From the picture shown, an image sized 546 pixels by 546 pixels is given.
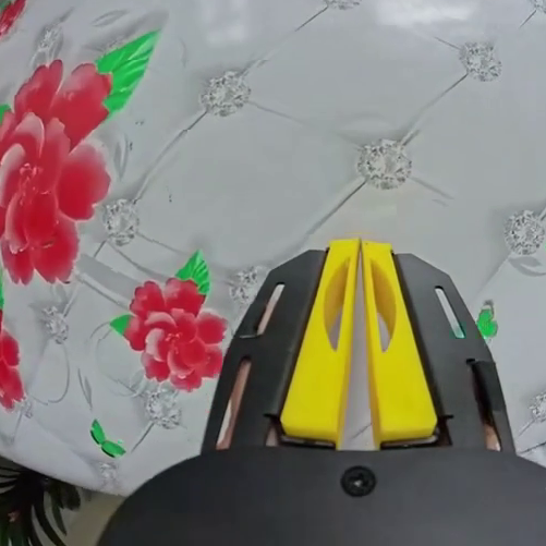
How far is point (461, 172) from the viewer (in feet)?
0.57

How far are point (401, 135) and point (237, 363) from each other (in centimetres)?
18.0

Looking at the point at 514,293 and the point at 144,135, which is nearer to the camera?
the point at 514,293

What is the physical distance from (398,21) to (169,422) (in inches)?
14.18

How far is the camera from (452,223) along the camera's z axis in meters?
0.18

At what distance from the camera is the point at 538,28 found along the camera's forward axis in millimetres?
141

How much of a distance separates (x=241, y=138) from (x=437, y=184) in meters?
0.14

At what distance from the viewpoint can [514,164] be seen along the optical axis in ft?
0.54

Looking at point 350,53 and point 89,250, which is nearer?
point 350,53

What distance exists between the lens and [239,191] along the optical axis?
205mm

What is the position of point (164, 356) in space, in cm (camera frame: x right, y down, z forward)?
(-8.5, 6.3, 22.9)

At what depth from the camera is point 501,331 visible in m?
0.18

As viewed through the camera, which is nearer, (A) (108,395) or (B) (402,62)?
(B) (402,62)

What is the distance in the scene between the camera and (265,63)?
0.19m

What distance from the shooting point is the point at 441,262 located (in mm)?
184

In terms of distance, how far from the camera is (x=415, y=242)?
0.19 m

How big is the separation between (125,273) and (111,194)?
60 mm

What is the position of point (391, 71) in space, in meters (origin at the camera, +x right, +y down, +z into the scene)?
(0.077, -0.144, 0.176)

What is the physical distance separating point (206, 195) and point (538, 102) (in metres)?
0.27

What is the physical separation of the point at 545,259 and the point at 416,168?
0.13 m

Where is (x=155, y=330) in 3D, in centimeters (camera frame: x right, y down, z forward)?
(-9.0, 4.3, 22.9)
